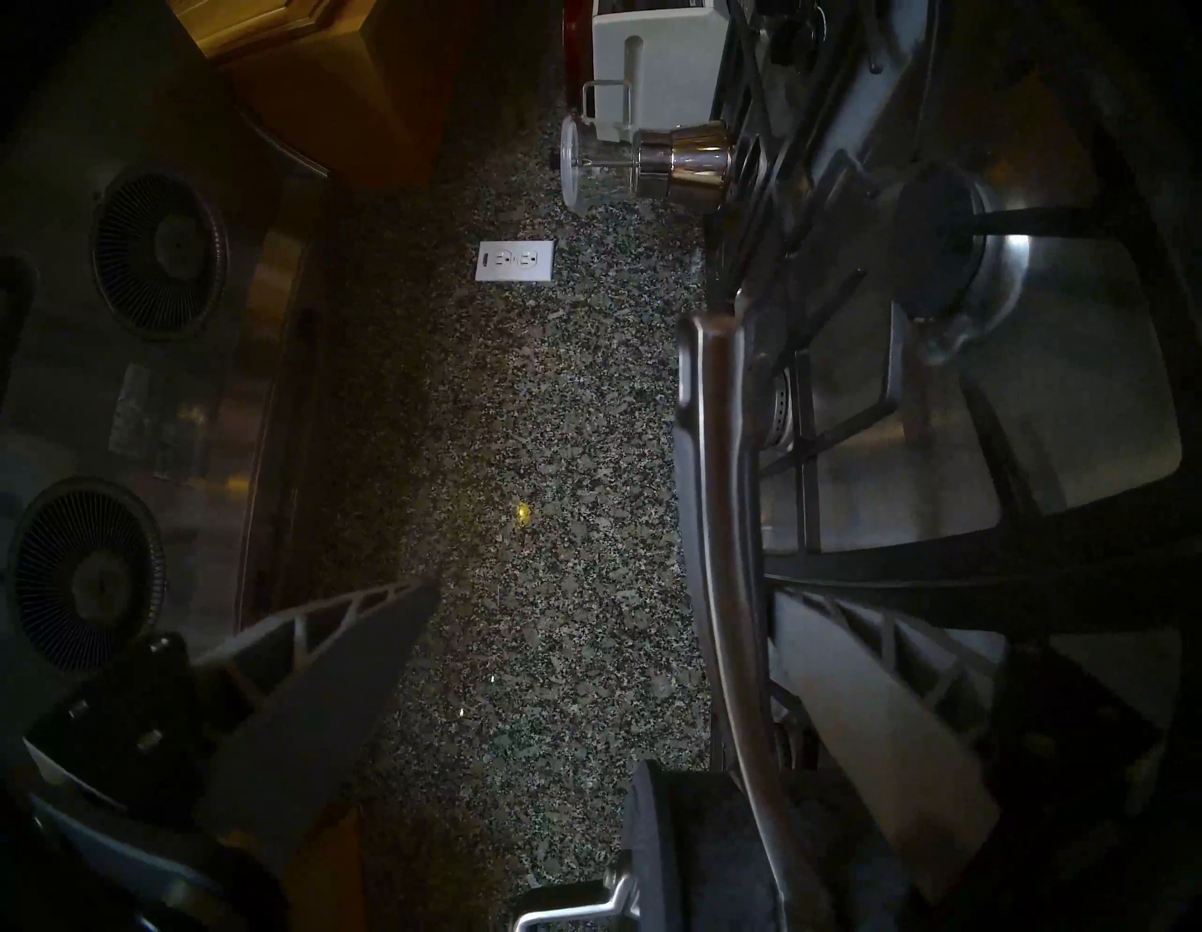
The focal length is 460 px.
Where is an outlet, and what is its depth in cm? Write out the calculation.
Pixel: (523, 260)
Endpoints: (477, 260), (551, 260)
Size in pixels = 551 - 477 = 74 px
Real size ≈ 11.1 cm
Depth = focal length × real size / size in pixels = 460 × 11.1 / 74 = 69.0 cm
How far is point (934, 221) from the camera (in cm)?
16.4
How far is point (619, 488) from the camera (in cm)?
58.8
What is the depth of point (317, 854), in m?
0.410
